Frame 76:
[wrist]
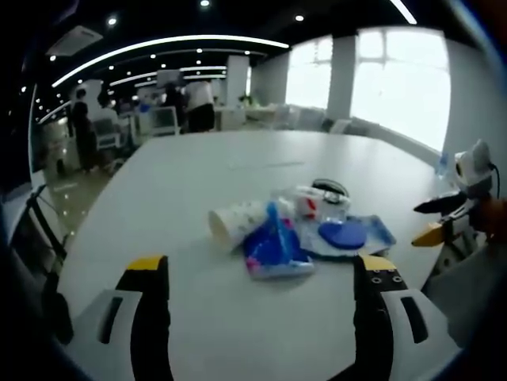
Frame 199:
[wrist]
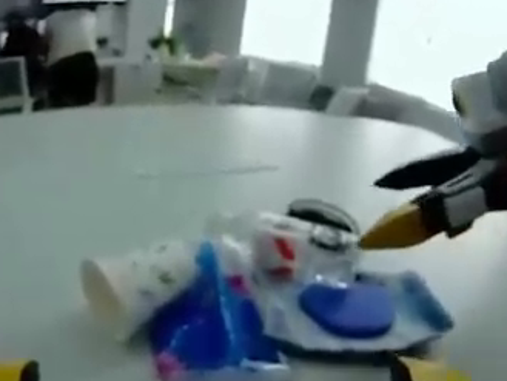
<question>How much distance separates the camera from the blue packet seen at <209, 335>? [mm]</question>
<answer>~225mm</answer>
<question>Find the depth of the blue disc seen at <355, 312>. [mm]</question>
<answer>~297mm</answer>
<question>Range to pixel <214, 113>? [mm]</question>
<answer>~1062mm</answer>
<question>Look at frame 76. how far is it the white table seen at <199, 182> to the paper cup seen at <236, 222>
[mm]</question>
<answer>~259mm</answer>
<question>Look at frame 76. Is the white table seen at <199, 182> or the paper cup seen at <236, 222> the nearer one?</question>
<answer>the paper cup</answer>
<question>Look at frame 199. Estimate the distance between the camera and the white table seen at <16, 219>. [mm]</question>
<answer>~348mm</answer>
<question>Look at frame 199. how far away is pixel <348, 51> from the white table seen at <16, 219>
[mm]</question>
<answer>~3137mm</answer>
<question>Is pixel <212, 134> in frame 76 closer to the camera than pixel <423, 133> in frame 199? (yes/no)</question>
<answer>yes</answer>
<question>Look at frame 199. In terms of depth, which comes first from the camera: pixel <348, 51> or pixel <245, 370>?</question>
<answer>pixel <245, 370></answer>
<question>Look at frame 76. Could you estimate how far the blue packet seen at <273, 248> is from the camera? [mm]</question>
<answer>~239mm</answer>
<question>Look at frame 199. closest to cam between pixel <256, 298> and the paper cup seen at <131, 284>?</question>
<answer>the paper cup seen at <131, 284></answer>
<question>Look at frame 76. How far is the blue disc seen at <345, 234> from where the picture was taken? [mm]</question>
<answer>~288mm</answer>
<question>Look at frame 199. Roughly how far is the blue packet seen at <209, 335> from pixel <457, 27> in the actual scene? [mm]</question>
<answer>~2713mm</answer>
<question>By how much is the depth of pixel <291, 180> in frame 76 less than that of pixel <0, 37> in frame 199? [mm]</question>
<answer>1711mm</answer>
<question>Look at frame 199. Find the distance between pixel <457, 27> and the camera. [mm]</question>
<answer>~1918mm</answer>
